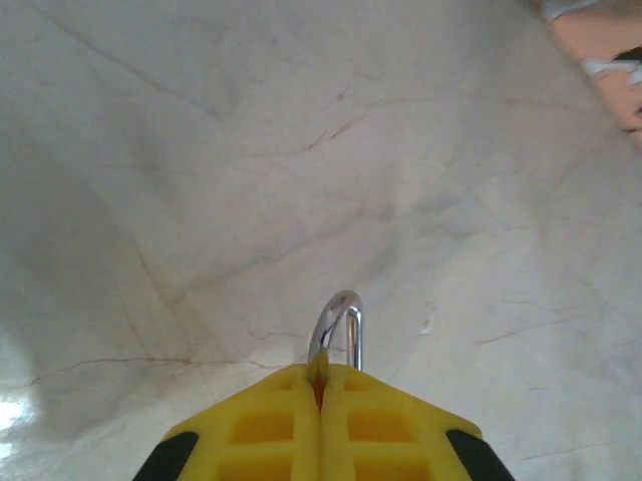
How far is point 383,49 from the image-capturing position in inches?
4.80

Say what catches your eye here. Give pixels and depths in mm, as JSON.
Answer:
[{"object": "padlock", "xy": [346, 321], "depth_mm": 132}]

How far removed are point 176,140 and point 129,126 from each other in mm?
11

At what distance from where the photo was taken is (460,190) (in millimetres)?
147

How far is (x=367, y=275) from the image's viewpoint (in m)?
0.133

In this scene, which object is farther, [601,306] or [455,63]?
[601,306]

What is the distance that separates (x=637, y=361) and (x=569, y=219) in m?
0.127

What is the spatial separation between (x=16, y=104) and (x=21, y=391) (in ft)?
0.212

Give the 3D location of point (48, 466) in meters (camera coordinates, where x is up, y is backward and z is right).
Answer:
(-0.055, -0.096, -0.066)

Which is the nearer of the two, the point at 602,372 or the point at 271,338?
the point at 271,338

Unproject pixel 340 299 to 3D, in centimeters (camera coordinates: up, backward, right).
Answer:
(-1.9, -12.9, 0.8)

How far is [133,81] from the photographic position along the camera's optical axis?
3.61 inches

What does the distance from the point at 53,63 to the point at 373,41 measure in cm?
8.6

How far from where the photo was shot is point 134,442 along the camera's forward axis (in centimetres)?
10.5

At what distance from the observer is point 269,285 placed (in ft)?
0.382

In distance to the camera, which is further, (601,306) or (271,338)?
(601,306)

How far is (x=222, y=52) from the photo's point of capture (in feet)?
0.328

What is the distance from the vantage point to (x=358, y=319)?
13.4cm
